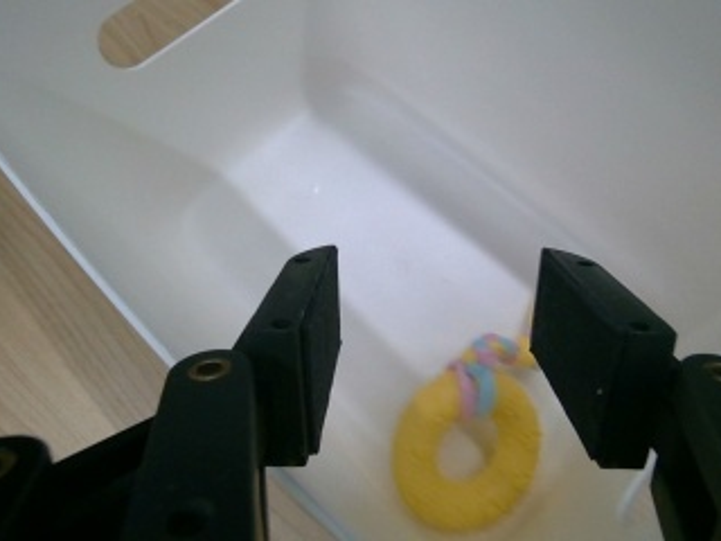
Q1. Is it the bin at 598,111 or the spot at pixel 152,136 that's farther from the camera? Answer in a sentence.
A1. The spot at pixel 152,136 is deeper.

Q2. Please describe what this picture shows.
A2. The picture shows a black two-jawed gripper positioned over a white container on a wood-grain surface, with a ring-shaped toy and attached rope lying inside the container.

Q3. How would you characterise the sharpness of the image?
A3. The image is somewhat soft and slightly blurred.

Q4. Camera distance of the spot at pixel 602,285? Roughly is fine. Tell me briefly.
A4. Approximately 3 inches.

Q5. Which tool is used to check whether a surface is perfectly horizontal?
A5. A spirit level.

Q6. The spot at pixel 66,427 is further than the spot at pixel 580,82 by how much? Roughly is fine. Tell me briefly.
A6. Close to 2 inches.

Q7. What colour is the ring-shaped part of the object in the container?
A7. The ring-shaped part is yellow.

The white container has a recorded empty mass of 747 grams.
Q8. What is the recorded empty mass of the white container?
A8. The recorded empty mass of the white container is 747 grams.

